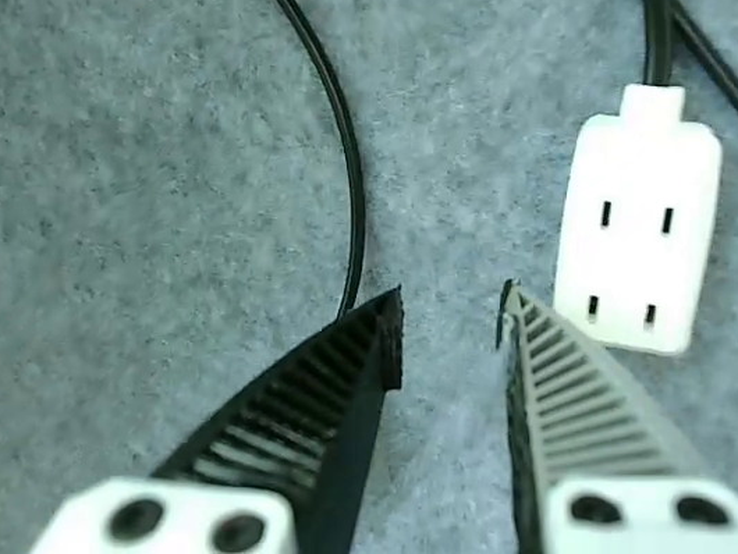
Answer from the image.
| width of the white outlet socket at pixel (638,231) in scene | 2.9 cm |
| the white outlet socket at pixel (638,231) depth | 12.6 cm |
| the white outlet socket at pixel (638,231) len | 5.4 cm |
